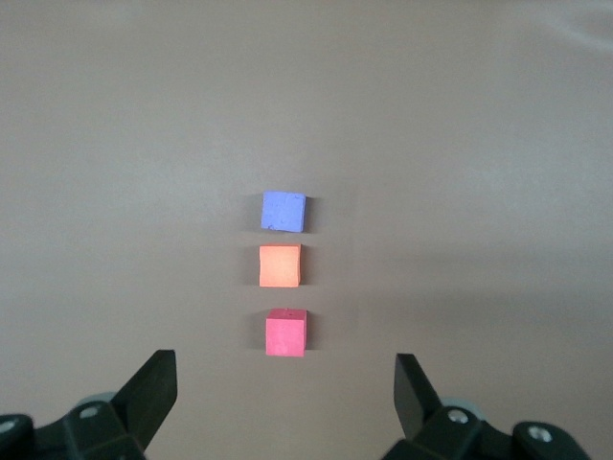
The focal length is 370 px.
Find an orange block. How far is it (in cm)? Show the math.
Location: (280, 259)
Endpoints: (280, 243), (280, 287)
Apparent size = 287 - 243 = 44 px
Real size ≈ 6.6 cm
Distance = focal length × real size / apparent size = 370 × 6.6 / 44 = 55.5 cm
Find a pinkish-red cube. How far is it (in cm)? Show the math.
Location: (285, 323)
Endpoints: (286, 309), (286, 356)
Apparent size = 356 - 309 = 47 px
Real size ≈ 7.5 cm
Distance = focal length × real size / apparent size = 370 × 7.5 / 47 = 59.0 cm
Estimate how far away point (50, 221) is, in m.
0.64
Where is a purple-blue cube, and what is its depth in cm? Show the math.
Location: (283, 206)
Endpoints: (263, 209), (304, 213)
Apparent size = √((304 - 263)² + (213 - 209)²) = 41 px
Real size ≈ 6.3 cm
Distance = focal length × real size / apparent size = 370 × 6.3 / 41 = 56.9 cm
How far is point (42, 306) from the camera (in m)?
0.65
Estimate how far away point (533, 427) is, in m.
0.10
